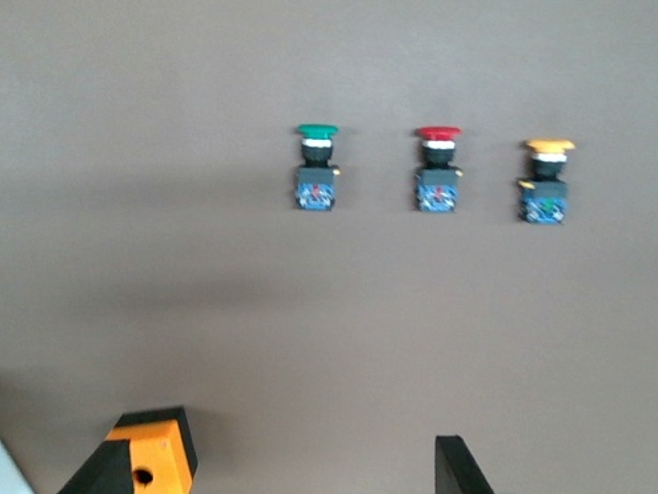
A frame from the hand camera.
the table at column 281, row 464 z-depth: 0.570 m
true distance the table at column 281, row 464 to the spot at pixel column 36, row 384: 0.280 m
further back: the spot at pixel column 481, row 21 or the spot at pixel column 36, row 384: The spot at pixel column 36, row 384
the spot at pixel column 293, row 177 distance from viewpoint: 0.498 m
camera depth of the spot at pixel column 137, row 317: 0.526 m
